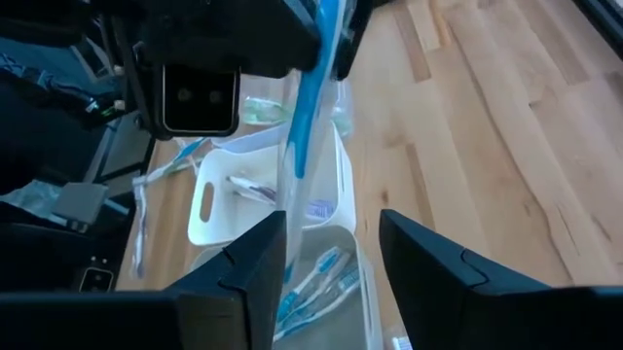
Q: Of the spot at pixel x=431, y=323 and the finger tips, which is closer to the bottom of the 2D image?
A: The spot at pixel x=431, y=323 is nearer the bottom of the 2D image than the finger tips.
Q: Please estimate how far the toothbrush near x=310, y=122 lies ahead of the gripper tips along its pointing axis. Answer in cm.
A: Roughly 1.4 centimetres ahead of the tips.
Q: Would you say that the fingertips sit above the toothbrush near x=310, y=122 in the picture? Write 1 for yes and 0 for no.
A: 0.
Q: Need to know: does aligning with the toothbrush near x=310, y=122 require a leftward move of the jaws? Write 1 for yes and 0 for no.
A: 1
